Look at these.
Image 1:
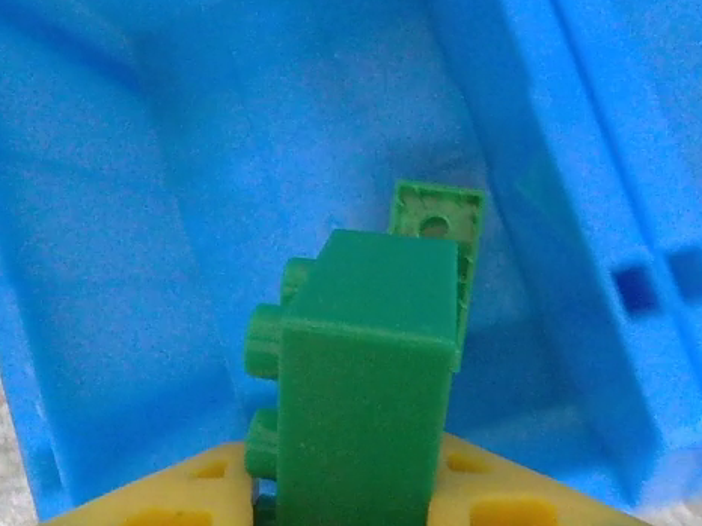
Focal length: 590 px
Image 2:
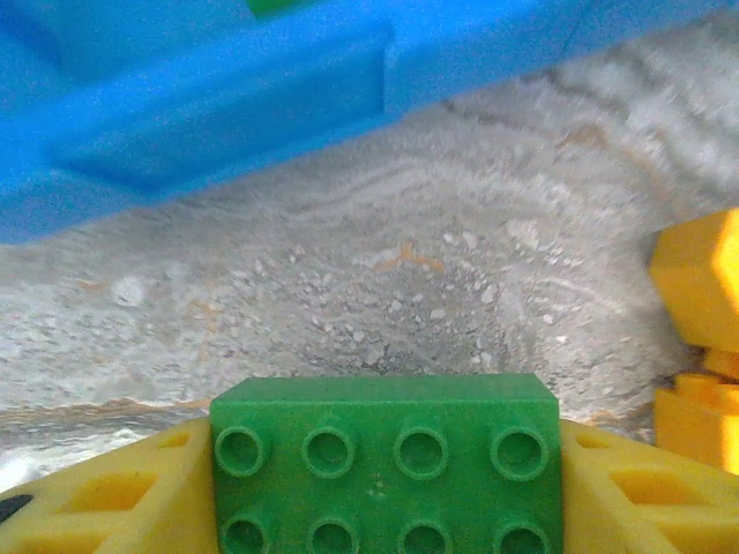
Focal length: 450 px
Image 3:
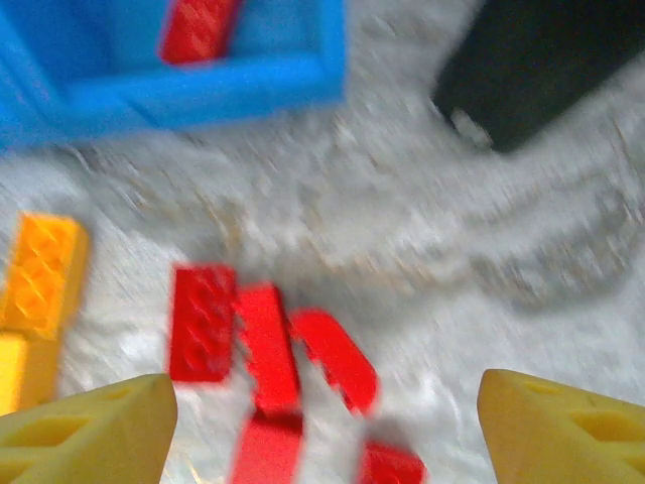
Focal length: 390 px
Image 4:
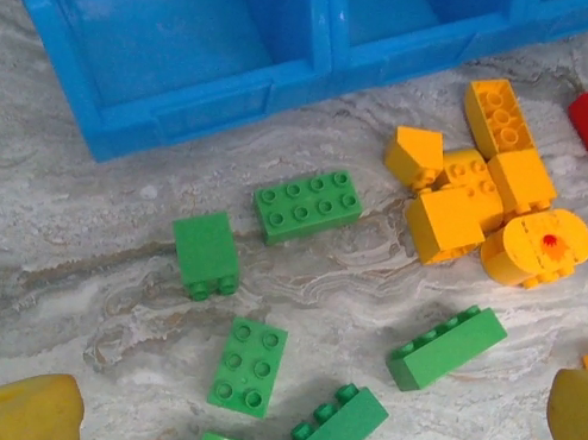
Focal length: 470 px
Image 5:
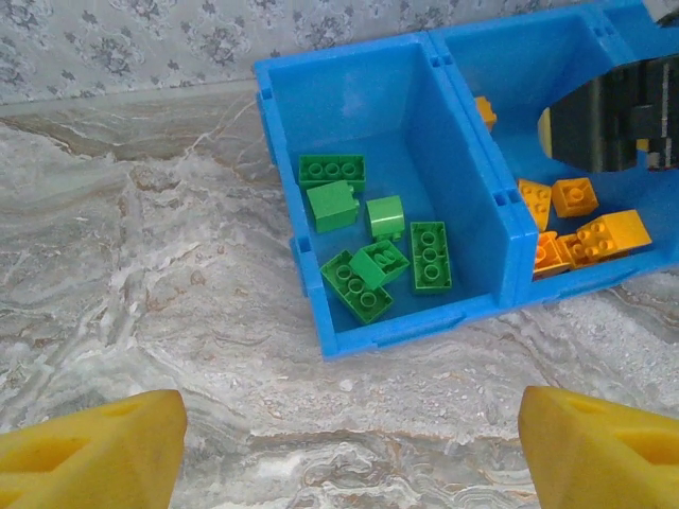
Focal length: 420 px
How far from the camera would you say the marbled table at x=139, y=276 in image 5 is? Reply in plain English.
Approximately 386 millimetres.
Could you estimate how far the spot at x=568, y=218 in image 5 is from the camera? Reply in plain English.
409 millimetres or so.
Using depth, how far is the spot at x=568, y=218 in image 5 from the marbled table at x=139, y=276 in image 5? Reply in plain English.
I'd say 417 millimetres.
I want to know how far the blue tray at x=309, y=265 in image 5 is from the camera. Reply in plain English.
Depth: 273 millimetres.
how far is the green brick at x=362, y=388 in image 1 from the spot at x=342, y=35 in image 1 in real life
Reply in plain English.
I get 205 millimetres.
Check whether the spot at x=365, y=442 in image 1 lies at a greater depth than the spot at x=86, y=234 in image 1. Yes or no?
No
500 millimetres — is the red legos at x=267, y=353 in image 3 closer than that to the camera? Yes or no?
Yes
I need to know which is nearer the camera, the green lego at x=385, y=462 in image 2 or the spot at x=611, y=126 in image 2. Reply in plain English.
It looks like the green lego at x=385, y=462 in image 2 is nearer.
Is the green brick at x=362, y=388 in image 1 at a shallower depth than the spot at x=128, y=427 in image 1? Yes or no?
Yes
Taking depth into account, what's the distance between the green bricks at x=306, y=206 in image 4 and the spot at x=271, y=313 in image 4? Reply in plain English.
Approximately 70 millimetres.
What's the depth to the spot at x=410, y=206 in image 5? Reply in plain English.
It's roughly 413 millimetres from the lens.
